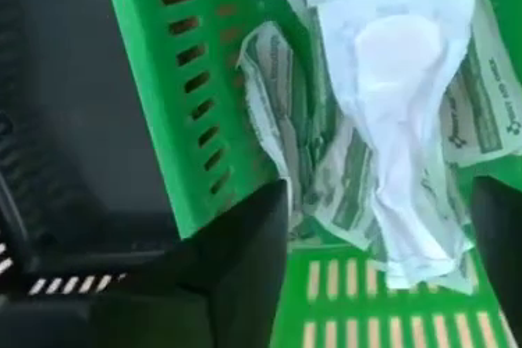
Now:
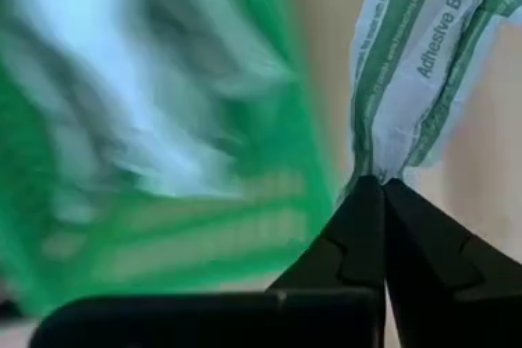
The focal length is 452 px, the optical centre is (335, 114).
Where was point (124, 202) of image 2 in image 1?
[306, 261]
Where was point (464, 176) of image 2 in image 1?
out of view
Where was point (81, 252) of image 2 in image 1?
hidden
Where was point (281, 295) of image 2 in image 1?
on the gripper
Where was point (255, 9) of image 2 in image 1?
out of view
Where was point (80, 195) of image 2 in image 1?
hidden
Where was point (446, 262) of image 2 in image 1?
on the gripper
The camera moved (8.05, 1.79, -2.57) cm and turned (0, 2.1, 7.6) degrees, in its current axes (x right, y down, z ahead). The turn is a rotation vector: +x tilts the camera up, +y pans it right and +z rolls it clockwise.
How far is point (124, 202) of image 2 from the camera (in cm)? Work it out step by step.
In image 1: (306, 261)
Lens distortion: small
Corrected for the turn = (306, 261) rotated by (0, -2.1, -7.6) degrees = (309, 265)
Parallax in x = 309 - 124 = 185 px
Pixels from centre = 309 - 335 = -26 px
Depth = (focal length × move right - pixels from centre × move ahead) / parallax = (452 × 8.05 - (-26) × (-2.57)) / 185 = (3638.6 - 66.82) / 185 = 3571.78 / 185 = 19.3 cm
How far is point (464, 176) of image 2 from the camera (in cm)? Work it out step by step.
In image 1: out of view, so can't triangulate
Depth ≈ 20.3 cm
